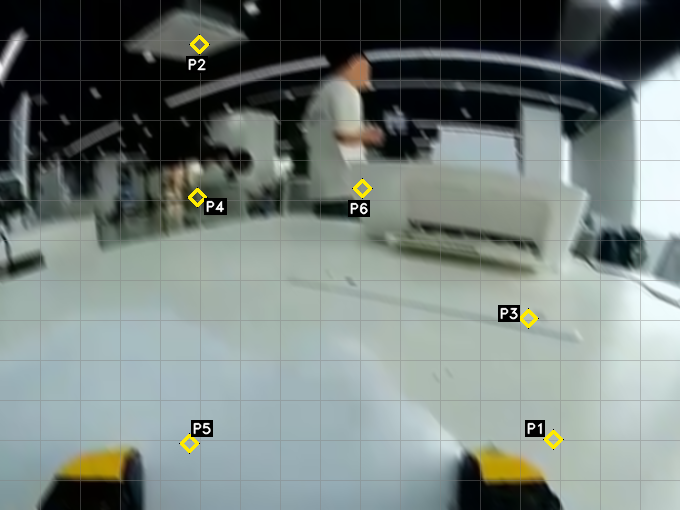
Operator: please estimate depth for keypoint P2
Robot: 272.4 cm
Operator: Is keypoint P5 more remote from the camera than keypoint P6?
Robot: no
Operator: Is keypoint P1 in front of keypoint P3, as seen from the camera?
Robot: yes
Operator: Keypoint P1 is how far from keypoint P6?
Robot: 52.0 cm
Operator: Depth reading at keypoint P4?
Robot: 271.3 cm
